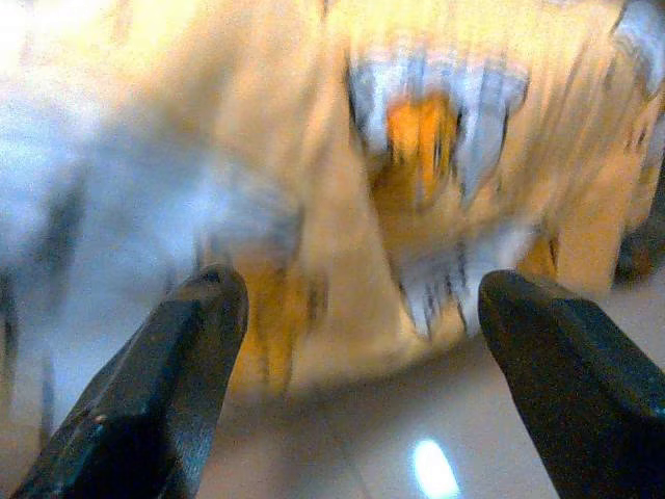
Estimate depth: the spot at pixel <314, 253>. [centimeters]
about 39.1 centimeters

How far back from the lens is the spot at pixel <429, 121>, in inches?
about 16.8 inches

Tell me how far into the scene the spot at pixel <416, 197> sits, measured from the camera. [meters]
about 0.451 meters

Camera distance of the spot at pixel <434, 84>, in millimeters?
about 429 millimeters

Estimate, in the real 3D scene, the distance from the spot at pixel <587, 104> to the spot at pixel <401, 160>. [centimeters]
about 29.9 centimeters

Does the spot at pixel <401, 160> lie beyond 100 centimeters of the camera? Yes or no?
no

